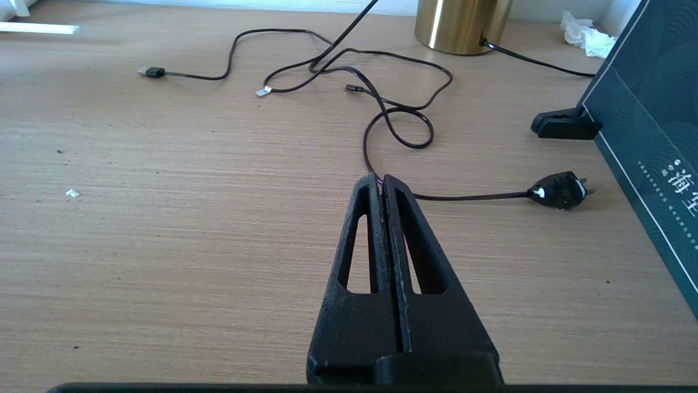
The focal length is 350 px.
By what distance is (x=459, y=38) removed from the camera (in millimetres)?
452

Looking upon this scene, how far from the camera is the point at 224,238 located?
0.906 feet

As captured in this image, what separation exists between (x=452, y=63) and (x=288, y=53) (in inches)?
8.30

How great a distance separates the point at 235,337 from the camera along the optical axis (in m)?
0.227

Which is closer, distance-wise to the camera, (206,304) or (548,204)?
(206,304)

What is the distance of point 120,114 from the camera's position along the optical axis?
1.218ft

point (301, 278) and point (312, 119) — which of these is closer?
point (301, 278)

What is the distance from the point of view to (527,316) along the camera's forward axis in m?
0.240

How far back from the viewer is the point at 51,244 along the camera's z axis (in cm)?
27.0

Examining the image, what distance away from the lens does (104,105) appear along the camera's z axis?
38.2 cm

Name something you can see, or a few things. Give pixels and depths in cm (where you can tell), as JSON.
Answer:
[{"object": "box", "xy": [648, 114], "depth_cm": 29.2}, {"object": "thin cords", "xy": [382, 82]}]

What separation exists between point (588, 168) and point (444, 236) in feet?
0.564

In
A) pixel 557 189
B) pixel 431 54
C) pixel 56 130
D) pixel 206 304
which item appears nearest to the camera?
pixel 206 304

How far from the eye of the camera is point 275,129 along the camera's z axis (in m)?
0.360

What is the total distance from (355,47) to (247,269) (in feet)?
1.117

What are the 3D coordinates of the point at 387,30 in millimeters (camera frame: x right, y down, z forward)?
(55, -237, 503)

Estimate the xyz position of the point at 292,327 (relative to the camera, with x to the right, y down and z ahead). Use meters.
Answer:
(-0.037, 0.086, 0.232)

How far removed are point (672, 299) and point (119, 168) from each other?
18.04 inches
